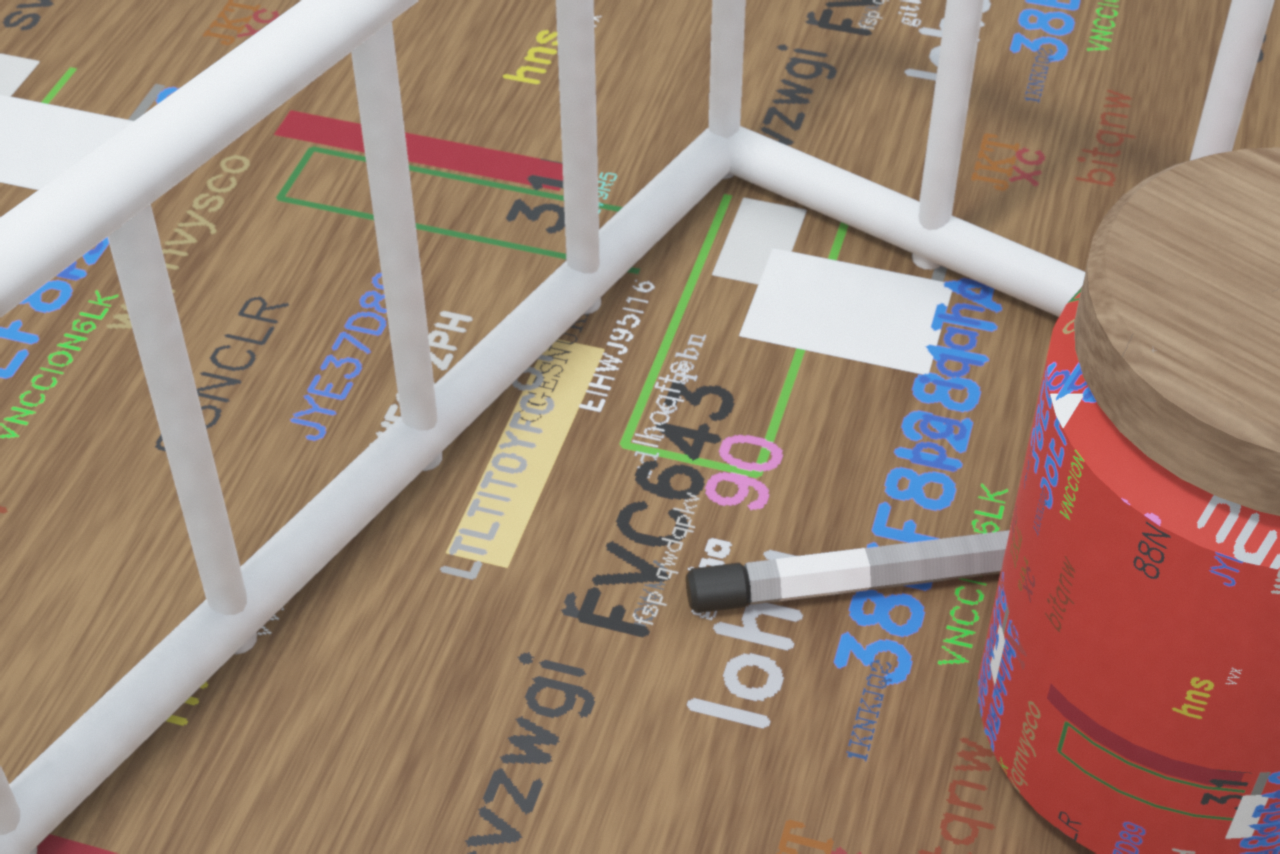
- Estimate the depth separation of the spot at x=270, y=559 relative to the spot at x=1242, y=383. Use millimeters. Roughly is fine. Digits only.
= 98
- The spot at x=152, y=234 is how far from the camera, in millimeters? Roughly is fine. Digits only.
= 270
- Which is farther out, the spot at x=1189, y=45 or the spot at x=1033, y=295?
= spot at x=1189, y=45
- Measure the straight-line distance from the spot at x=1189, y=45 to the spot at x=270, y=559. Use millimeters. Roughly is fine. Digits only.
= 256
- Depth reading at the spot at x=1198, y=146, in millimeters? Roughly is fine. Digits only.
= 346
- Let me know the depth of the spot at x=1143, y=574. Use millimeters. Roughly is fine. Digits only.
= 258
